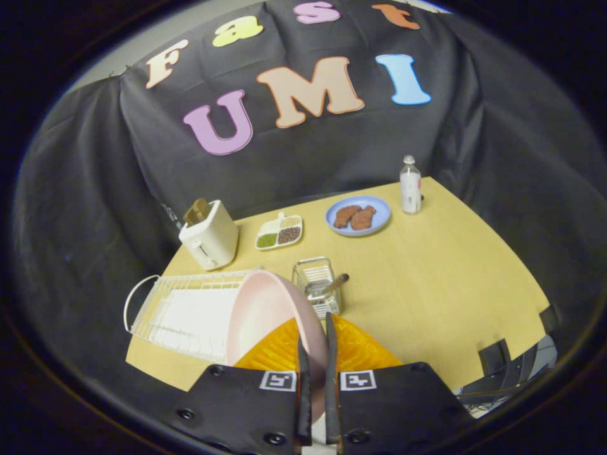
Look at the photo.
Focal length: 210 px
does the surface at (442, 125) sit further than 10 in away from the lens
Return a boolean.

True

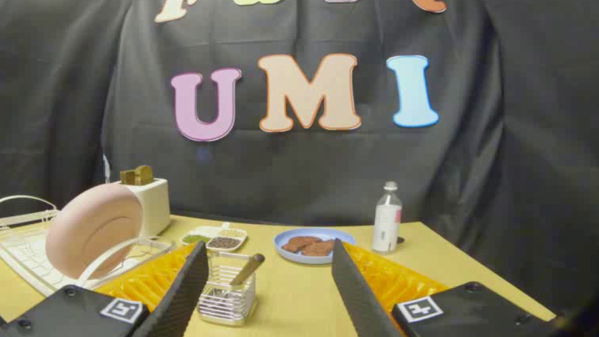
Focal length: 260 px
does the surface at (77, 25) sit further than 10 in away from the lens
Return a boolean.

True

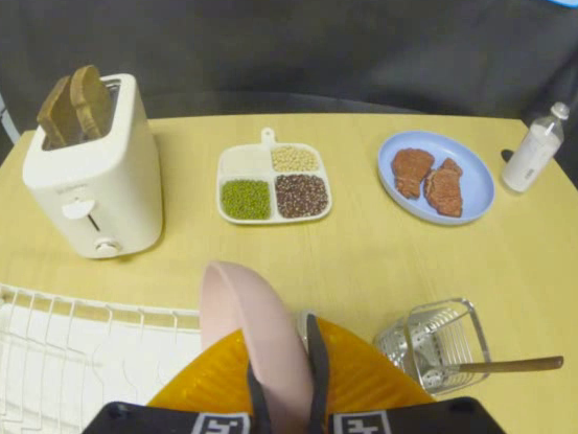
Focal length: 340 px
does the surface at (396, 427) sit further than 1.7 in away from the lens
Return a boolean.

True

